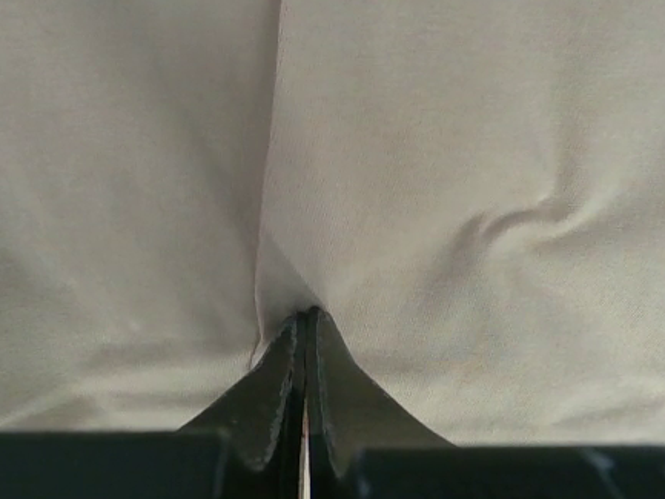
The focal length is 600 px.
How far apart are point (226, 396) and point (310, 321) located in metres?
0.047

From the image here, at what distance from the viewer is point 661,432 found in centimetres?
17.8

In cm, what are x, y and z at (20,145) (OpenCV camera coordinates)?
(-6.6, -2.2, 12.4)

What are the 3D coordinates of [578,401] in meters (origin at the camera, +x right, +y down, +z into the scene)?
(0.068, 0.042, 0.167)

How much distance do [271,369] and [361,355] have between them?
0.163 ft

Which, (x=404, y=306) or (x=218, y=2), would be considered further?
(x=404, y=306)

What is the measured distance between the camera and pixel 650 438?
0.587 feet

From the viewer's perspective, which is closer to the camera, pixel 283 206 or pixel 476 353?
pixel 283 206

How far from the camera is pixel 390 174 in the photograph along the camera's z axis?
135 millimetres

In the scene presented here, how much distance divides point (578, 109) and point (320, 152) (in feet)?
0.188

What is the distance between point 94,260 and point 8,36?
0.164 ft

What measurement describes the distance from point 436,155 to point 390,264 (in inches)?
1.09

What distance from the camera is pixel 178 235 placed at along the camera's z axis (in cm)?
13.6

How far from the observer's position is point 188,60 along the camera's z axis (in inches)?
4.74

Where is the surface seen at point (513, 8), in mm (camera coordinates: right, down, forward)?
(37, -49, 122)

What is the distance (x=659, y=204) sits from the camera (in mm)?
144

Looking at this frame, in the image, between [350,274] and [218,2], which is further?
[350,274]

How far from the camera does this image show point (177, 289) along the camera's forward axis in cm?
14.1

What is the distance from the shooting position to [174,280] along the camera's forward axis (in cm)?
14.0

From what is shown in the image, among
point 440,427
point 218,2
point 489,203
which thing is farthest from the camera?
point 440,427

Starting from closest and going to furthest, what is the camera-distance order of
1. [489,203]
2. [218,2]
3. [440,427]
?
[218,2] < [489,203] < [440,427]

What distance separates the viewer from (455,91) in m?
0.129
